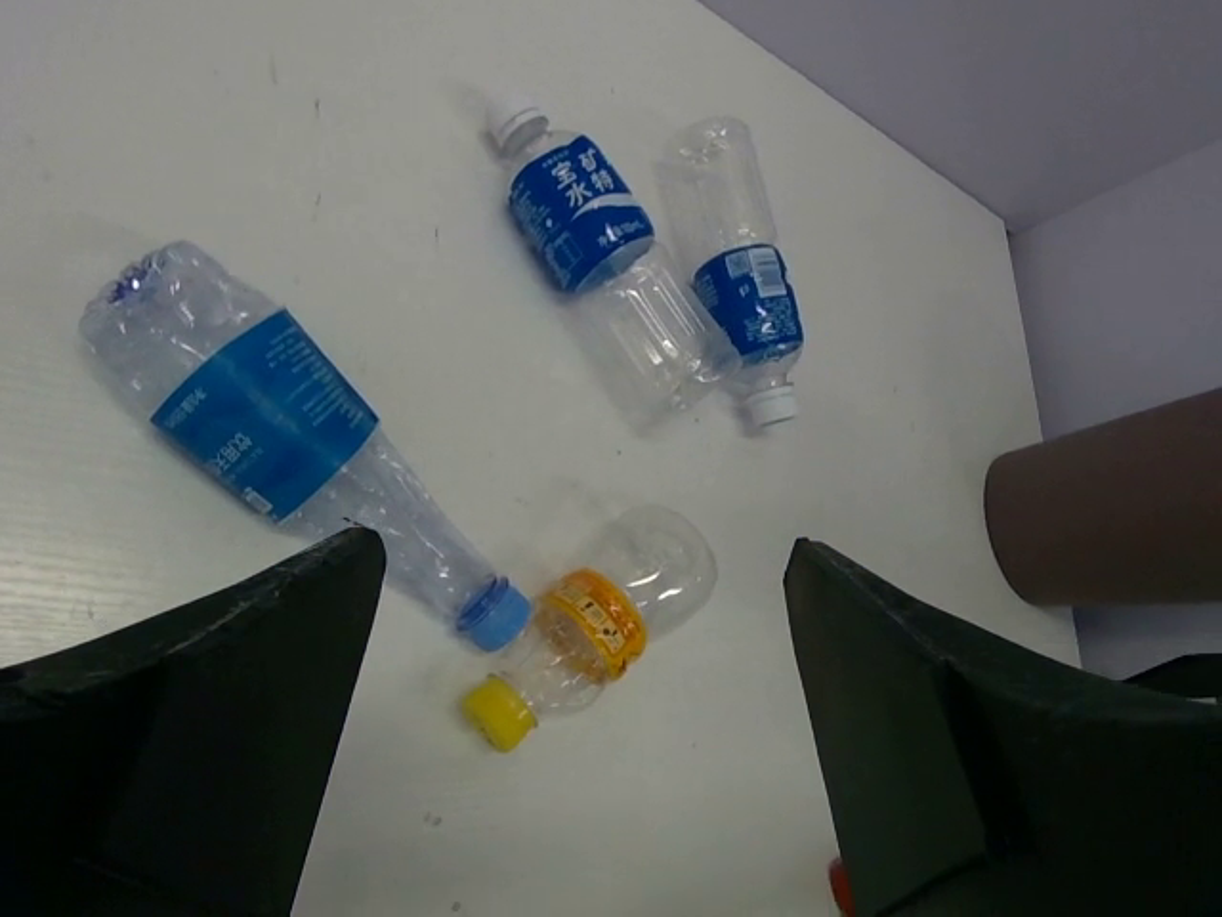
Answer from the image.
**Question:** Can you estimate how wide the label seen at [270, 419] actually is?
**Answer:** 6.2 cm

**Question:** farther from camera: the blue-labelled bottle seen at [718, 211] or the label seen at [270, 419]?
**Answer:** the blue-labelled bottle

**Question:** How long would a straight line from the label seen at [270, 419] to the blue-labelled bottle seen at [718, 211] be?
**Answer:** 35.4 cm

